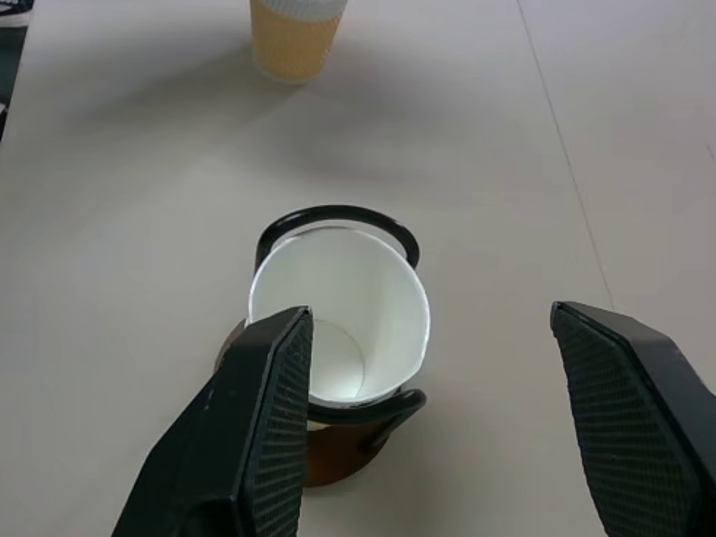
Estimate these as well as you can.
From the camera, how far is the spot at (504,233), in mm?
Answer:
398 millimeters
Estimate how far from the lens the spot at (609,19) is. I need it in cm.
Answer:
52.7 centimeters
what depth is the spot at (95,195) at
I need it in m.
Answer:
0.342 meters
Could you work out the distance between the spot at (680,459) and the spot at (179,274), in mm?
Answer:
303 millimeters
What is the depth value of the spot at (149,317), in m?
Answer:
0.318 meters
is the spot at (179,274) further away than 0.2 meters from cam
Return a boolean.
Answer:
true
